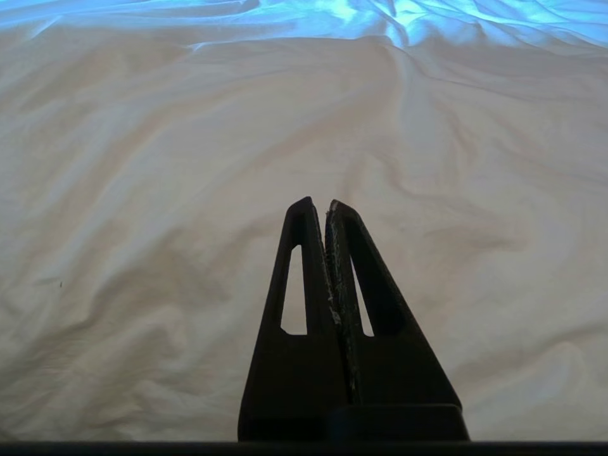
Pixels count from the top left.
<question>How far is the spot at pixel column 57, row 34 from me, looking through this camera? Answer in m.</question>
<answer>0.423 meters</answer>
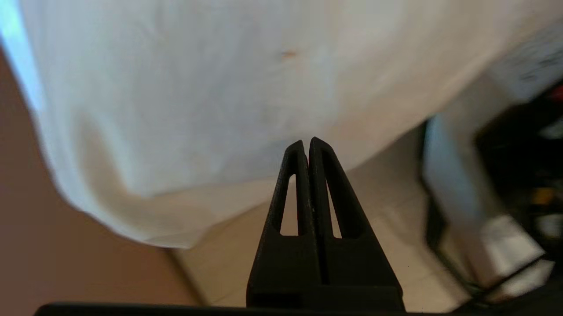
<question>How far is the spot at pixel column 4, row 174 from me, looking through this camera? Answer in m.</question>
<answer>0.730 meters</answer>
